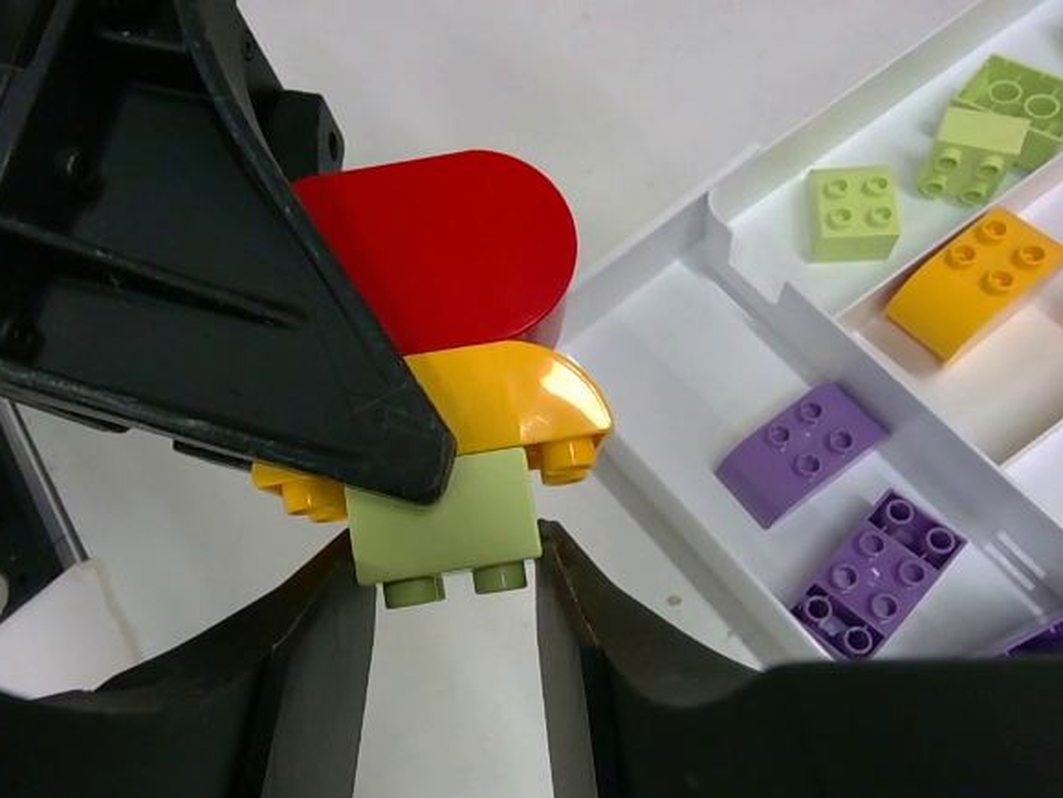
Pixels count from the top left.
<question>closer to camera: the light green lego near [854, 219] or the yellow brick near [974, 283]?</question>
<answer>The closer one is the yellow brick.</answer>
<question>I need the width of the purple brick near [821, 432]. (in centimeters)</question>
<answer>Around 3.0 cm across.</answer>
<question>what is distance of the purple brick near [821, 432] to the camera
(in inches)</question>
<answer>Roughly 11.1 in.</answer>
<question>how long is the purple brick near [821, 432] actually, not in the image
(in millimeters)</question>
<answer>59 mm.</answer>
